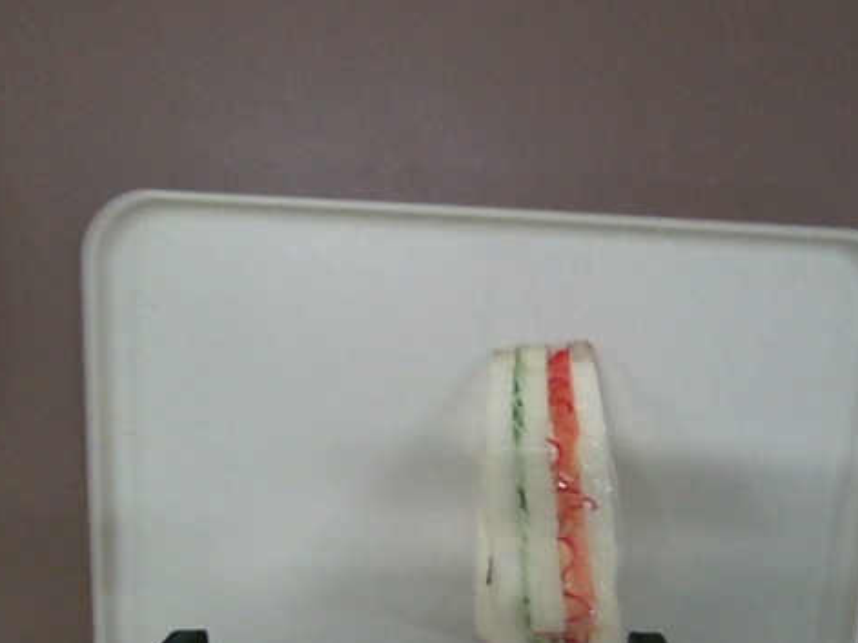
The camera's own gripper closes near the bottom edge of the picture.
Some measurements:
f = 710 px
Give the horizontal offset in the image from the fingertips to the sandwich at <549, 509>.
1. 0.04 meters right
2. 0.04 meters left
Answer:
1. 0.04 meters right
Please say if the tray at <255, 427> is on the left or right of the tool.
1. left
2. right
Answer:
1. left
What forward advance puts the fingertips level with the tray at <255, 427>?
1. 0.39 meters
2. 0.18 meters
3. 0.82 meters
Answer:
2. 0.18 meters
